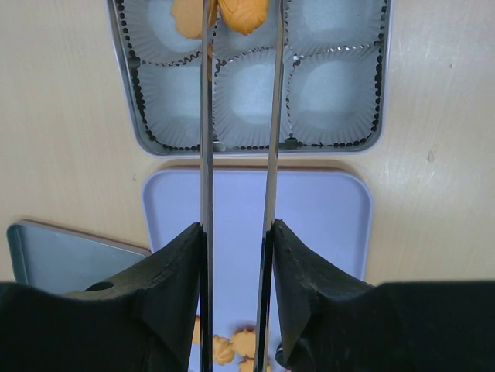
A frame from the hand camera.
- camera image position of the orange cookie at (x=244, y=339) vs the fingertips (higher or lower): lower
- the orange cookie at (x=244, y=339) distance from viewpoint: 35.6cm
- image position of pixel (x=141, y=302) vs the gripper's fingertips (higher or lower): lower
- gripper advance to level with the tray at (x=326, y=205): 9.2cm
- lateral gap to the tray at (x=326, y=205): 7.8cm right
